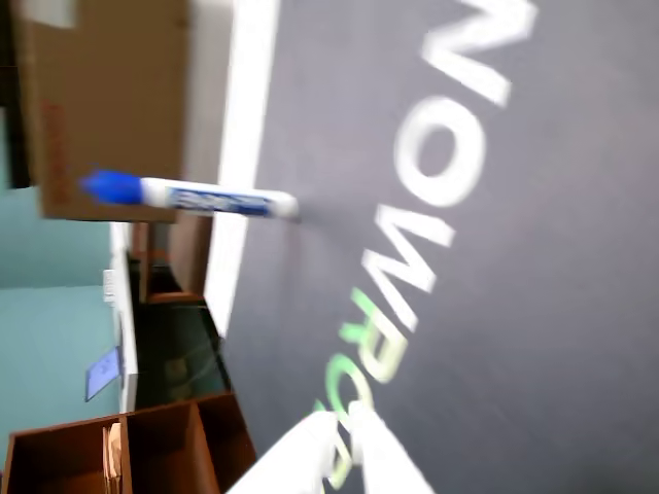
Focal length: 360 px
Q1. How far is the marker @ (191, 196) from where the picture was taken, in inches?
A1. 8.5in

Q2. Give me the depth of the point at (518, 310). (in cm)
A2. 11.8cm

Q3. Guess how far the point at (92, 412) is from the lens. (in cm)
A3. 170.0cm

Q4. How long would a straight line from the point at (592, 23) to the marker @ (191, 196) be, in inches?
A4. 7.8in

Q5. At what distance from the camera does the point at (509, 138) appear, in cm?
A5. 11.9cm

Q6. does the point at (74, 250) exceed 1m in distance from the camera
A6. yes

